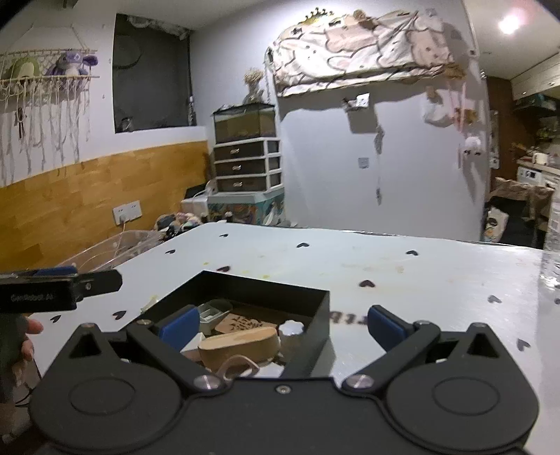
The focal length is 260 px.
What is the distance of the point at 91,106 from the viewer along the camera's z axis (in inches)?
33.74

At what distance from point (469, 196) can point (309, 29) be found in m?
1.221

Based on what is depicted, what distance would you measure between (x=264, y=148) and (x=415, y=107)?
2.579 feet

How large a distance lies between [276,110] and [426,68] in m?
0.856

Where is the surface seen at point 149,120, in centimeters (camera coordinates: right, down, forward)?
(-79.6, -71.3, 125.2)

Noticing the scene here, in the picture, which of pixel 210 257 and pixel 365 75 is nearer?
pixel 210 257

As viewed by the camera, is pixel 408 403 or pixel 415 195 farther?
pixel 415 195

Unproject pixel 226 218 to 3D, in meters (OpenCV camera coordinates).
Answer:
(-0.307, -0.123, 1.312)

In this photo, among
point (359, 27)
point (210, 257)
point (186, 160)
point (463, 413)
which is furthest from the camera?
point (186, 160)

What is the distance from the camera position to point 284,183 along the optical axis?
4.916 ft

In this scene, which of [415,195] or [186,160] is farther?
[186,160]

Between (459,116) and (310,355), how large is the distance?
49.82 inches

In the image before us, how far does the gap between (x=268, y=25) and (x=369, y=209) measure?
1248 mm

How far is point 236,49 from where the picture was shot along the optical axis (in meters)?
1.280

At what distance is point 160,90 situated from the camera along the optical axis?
4.206 feet

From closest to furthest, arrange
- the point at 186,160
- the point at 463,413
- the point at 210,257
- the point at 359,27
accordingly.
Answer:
the point at 463,413, the point at 210,257, the point at 359,27, the point at 186,160

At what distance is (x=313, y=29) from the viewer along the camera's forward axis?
1052 mm

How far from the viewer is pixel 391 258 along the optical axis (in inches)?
20.02

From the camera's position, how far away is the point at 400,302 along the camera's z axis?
36.8 centimetres

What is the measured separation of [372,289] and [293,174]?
1144mm

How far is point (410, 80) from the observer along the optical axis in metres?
0.970

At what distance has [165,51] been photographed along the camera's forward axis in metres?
1.232

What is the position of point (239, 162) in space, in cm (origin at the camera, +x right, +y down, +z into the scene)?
(-24.4, -42.2, 131.8)
